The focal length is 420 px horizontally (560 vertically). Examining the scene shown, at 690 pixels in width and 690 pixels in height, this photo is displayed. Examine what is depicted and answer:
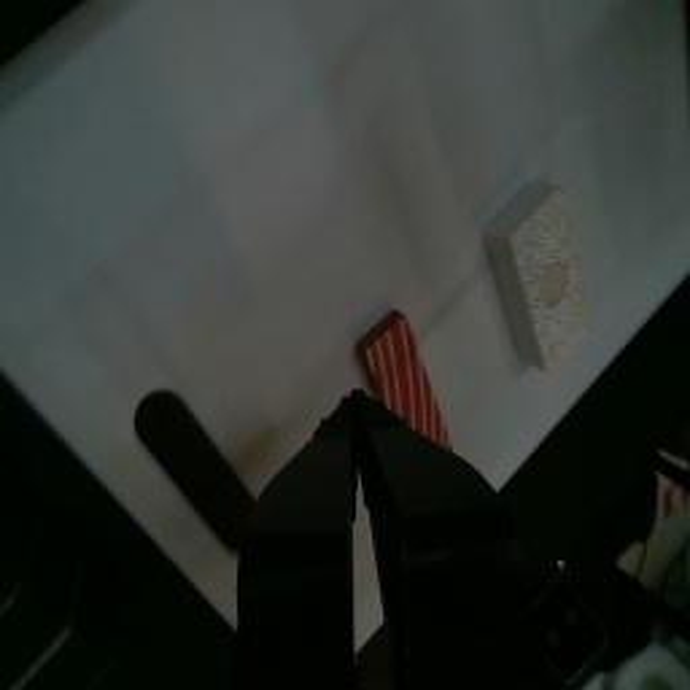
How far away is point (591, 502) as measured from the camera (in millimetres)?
328

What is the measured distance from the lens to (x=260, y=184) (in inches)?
7.09

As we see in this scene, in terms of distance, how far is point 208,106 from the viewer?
170 mm

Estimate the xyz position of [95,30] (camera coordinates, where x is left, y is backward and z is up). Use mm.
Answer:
(92, -153, 87)

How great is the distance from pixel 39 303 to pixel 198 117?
82 millimetres

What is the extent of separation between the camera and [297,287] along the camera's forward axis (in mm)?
194

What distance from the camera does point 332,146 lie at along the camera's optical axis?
0.187 metres

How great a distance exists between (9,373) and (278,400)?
0.351ft

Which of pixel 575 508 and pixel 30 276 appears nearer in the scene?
pixel 30 276

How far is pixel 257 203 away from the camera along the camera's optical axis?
181mm

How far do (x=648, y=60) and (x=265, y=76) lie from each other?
23.4 cm

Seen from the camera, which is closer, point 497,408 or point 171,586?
point 171,586

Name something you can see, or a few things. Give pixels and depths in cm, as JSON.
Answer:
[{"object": "white board", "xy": [243, 190], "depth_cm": 17.8}, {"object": "white speckled block", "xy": [540, 270], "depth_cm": 22.4}, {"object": "salmon", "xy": [411, 373], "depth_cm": 21.6}]

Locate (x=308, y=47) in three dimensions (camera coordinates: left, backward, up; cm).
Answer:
(1.6, -17.7, 9.5)

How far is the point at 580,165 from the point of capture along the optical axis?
252mm

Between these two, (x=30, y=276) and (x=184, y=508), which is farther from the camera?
(x=184, y=508)

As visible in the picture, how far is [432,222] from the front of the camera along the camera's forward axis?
0.217 meters

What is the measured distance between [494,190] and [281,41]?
12.5 centimetres
